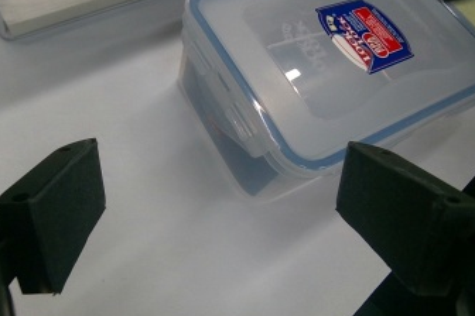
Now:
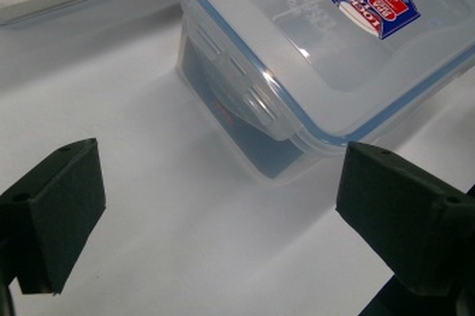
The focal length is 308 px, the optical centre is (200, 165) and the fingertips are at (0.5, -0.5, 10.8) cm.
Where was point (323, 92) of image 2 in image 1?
[302, 116]
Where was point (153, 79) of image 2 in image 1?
[155, 91]
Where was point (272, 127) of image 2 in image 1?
[248, 143]
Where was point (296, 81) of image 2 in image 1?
[276, 102]
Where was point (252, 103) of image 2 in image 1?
[233, 119]
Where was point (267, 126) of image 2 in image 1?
[245, 142]
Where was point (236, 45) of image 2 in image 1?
[225, 63]
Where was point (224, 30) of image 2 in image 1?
[218, 49]
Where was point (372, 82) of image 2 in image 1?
[357, 111]
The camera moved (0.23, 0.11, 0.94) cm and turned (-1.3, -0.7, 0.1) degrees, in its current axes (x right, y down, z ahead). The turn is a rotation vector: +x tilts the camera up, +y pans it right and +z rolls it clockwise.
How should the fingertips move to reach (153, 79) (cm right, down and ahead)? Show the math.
Match in image 1: (155, 91)
Lens distortion: small
Corrected for the turn = (155, 91) rotated by (1.3, 0.7, -0.1) degrees = (158, 84)
Parallax in x = 158 − 153 = 5 px, too small to triangulate
Estimated depth ≈ 20.6 cm
Right of the camera = (x − centre x) × depth / focal length = (153 − 200) × 20.6 / 308 = -3.1 cm
Down from the camera = (y − centre y) × depth / focal length = (79 − 165) × 20.6 / 308 = -5.8 cm
Offset = (right, down, depth) − fingertips = (-3.1, -5.8, 20.6) − (0.5, -0.5, 10.8) = (-3.6, -5.3, 9.8) cm
Would the fingertips close on that exact spot? no
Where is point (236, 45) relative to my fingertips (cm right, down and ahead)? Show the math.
Match in image 1: (225, 63)
Lens distortion: small
Corrected for the turn = (225, 63) rotated by (1.3, 0.7, -0.1) degrees = (229, 55)
Parallax in y = 55 − 45 = 10 px
Pixels from centre = 55 − 165 = -110 px
Depth = (focal length × move down − pixels from centre × move ahead) / parallax = (308 × 0.11 − (-110) × 0.94) / 10 = (33.88 − (-103.4)) / 10 = 137.28 / 10 = 13.7 cm
Right of the camera = (x − centre x) × depth / focal length = (236 − 200) × 13.7 / 308 = 1.6 cm
Down from the camera = (y − centre y) × depth / focal length = (45 − 165) × 13.7 / 308 = -5.3 cm
Offset = (right, down, depth) − fingertips = (1.6, -5.3, 13.7) − (0.5, -0.5, 10.8) = (1.1, -4.8, 2.9) cm
Would the fingertips close on that exact spot? no
